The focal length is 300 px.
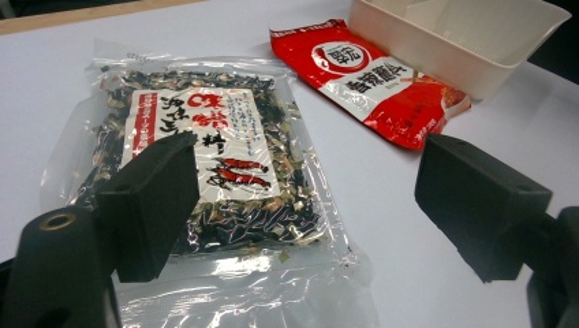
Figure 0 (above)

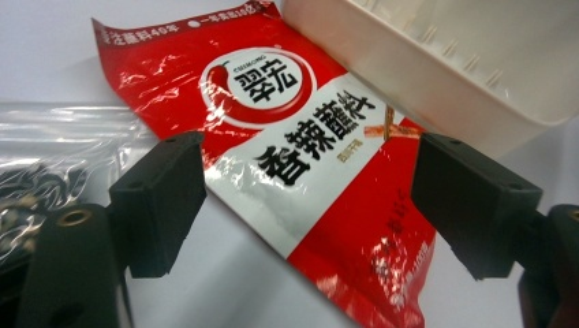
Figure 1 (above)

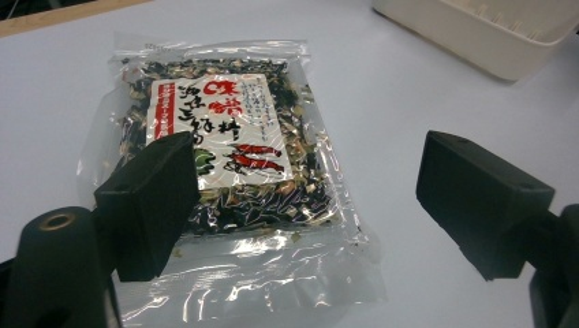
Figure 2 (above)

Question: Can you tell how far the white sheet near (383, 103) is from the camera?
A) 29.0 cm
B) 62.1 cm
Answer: A

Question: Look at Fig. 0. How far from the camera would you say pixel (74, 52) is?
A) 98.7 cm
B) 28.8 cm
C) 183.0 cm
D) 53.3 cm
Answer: B

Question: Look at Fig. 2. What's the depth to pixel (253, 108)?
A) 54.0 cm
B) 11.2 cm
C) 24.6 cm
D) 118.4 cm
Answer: C

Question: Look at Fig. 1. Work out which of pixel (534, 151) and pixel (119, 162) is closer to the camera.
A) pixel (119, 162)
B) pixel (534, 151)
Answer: A

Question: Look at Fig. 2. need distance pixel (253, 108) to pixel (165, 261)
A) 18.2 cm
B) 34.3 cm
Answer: A

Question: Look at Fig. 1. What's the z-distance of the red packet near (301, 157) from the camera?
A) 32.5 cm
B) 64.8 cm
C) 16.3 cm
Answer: C

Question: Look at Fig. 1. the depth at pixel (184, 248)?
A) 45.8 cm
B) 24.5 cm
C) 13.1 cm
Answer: C

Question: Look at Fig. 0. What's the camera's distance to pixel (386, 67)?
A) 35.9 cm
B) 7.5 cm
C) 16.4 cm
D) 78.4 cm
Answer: A

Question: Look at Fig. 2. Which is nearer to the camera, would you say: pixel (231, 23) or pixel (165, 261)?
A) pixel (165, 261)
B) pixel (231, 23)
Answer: A

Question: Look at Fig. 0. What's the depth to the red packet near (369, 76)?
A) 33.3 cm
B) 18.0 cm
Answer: A

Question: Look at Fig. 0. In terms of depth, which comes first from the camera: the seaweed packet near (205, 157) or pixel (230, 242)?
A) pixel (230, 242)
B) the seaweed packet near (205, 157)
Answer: A

